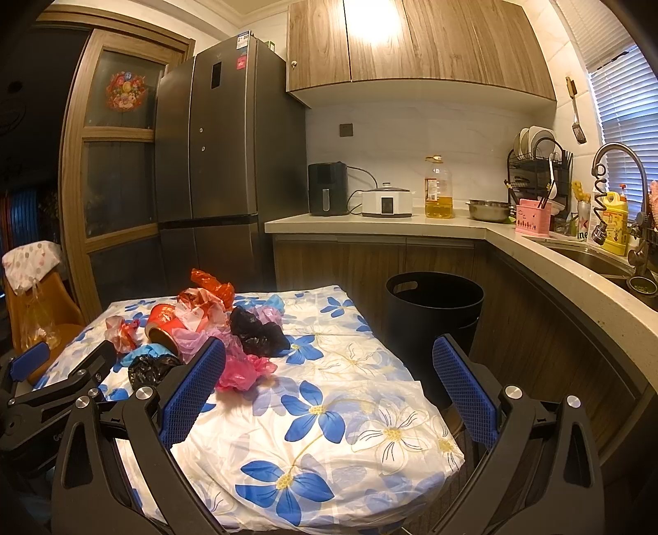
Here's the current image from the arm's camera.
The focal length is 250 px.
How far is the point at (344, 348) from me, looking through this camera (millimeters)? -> The distance from the camera to the point at (344, 348) is 445 mm.
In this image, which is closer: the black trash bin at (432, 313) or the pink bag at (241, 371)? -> In the depth comparison of the black trash bin at (432, 313) and the pink bag at (241, 371), the closer one is the pink bag.
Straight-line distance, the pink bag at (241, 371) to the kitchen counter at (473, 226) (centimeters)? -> A straight line from the pink bag at (241, 371) to the kitchen counter at (473, 226) would be 95.1 cm long.
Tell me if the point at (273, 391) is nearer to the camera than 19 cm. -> No.
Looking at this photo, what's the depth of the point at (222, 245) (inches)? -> The range from the camera to the point at (222, 245) is 44.2 in.
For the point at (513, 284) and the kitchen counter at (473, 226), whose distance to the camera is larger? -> Of the point at (513, 284) and the kitchen counter at (473, 226), the more remote from the camera is the kitchen counter at (473, 226).
